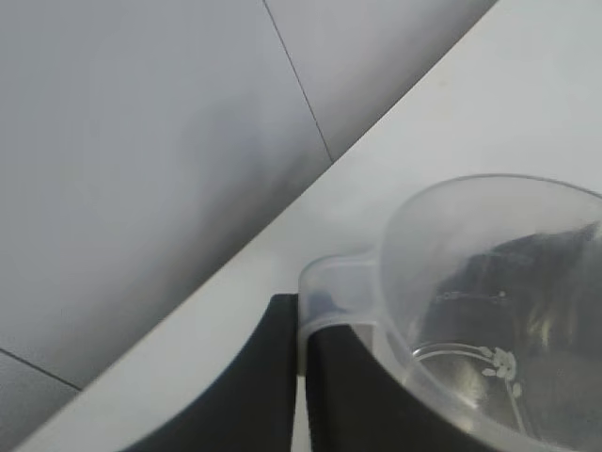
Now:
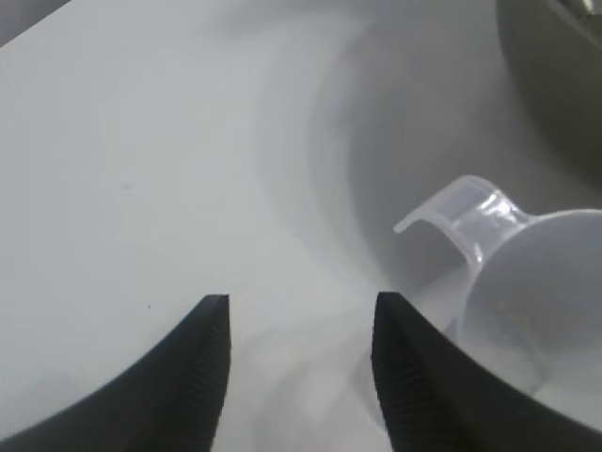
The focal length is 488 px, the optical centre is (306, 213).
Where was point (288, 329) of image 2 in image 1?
out of view
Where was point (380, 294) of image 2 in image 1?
on the gripper
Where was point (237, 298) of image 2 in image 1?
out of view
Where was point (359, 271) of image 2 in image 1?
out of view
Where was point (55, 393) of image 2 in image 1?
out of view
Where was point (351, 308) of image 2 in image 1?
out of view
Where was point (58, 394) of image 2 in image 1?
out of view
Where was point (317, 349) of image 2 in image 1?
out of view
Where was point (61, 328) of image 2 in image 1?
out of view
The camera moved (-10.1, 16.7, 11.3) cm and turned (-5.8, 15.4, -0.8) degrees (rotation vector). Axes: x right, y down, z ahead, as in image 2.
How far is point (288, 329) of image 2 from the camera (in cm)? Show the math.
In image 1: out of view, so can't triangulate
Depth by eye ≈ 20.9 cm
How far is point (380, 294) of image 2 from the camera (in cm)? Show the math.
In image 1: it moves with the camera, so can't triangulate
Depth by eye ≈ 12.0 cm
